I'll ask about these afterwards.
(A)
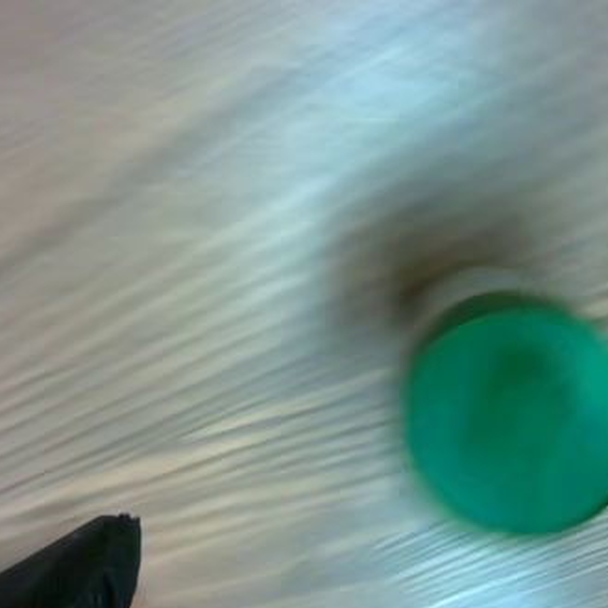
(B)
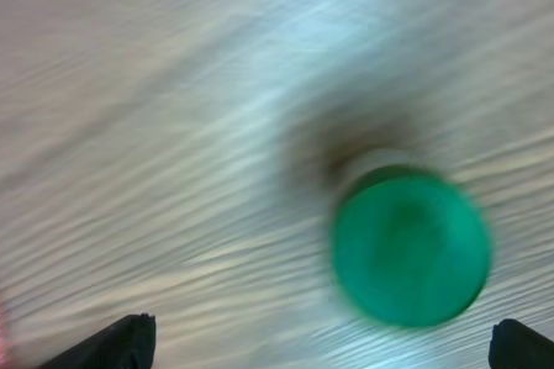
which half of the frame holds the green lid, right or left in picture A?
Right
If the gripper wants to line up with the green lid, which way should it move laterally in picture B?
Right
